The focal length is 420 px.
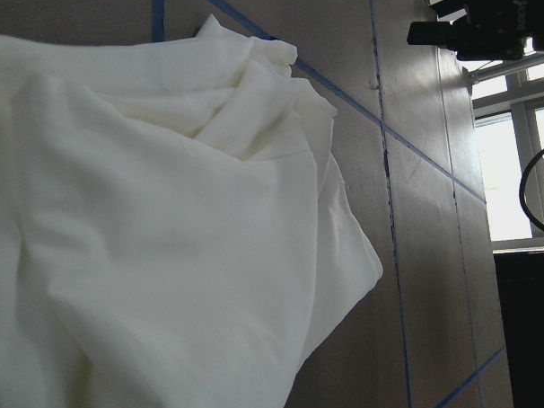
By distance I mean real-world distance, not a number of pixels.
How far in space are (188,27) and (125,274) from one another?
17.9 centimetres

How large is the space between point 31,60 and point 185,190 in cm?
9.8

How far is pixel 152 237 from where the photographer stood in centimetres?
22.3

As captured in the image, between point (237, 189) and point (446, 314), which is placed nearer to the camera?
point (237, 189)

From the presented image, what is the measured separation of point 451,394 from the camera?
676 mm

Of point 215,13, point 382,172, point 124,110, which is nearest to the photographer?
point 124,110

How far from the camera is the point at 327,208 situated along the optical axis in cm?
39.5

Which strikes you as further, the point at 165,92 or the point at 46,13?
the point at 165,92

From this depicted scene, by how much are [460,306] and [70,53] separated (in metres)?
0.80

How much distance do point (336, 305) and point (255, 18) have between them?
26.3cm

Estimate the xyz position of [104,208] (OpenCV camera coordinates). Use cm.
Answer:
(-8.4, 0.2, 20.9)

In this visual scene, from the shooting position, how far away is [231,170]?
27.5 cm

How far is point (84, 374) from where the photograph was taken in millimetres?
188

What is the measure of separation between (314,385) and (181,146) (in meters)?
0.24

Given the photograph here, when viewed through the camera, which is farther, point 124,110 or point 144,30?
point 144,30

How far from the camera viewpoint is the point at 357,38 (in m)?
0.57

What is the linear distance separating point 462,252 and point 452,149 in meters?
0.24

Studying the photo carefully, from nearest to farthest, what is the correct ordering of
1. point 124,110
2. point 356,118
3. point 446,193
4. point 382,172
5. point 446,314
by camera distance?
1. point 124,110
2. point 356,118
3. point 382,172
4. point 446,314
5. point 446,193

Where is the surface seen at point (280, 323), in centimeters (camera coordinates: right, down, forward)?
(0.6, 7.7, 27.1)

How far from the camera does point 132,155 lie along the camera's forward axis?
216 mm

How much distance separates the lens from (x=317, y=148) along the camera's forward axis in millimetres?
366

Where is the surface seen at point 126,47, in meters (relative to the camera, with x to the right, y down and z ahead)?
(-0.083, -0.089, 0.239)

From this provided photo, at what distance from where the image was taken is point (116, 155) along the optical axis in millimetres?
209
